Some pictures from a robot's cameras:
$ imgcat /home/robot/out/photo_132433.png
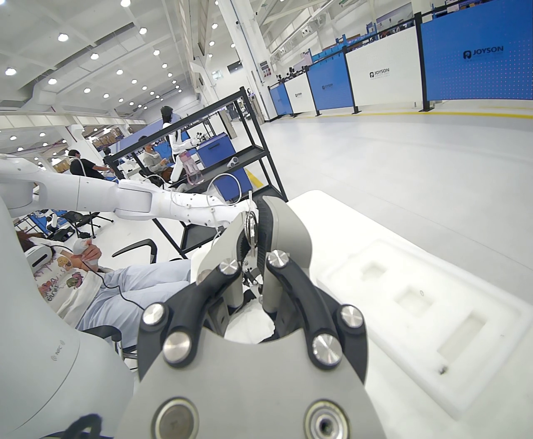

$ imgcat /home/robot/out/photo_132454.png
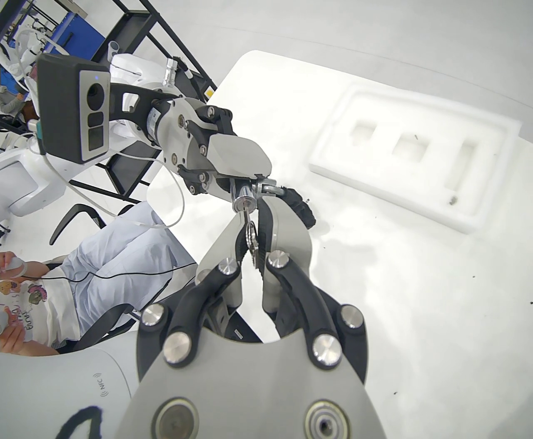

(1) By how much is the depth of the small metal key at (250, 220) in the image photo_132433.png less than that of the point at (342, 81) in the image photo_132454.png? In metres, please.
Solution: 0.34
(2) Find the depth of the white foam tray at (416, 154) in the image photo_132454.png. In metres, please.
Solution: 0.35
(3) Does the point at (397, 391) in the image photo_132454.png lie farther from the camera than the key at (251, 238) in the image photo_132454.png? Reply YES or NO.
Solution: YES
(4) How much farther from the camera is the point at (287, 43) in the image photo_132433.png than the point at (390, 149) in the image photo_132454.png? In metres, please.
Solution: 5.13
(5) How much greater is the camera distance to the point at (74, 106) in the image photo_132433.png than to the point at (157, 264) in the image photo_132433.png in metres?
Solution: 4.26
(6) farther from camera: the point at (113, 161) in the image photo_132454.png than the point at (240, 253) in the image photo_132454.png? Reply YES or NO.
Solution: YES
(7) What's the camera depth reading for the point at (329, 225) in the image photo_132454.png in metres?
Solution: 0.41
